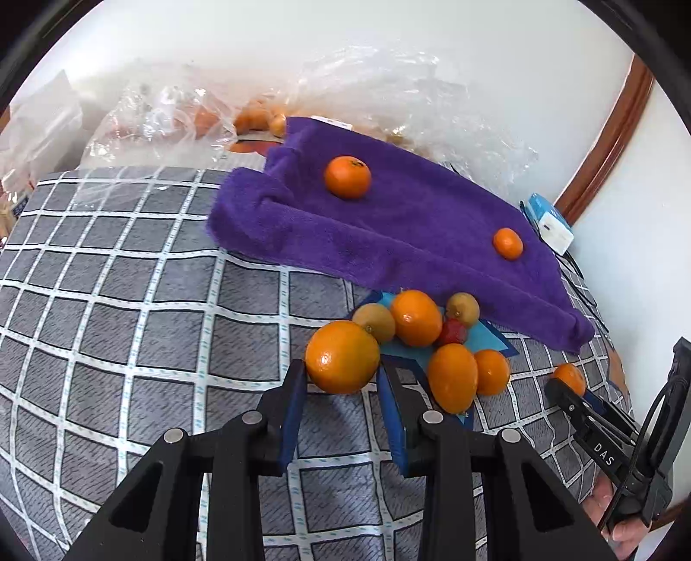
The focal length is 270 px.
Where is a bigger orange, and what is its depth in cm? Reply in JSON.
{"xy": [341, 355], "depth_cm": 10.5}
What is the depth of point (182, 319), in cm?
12.3
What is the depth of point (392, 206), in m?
0.250
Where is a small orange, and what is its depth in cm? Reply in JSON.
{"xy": [416, 314], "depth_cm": 14.9}
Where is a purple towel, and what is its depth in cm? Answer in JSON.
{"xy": [423, 226], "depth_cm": 24.5}
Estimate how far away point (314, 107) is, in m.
0.290
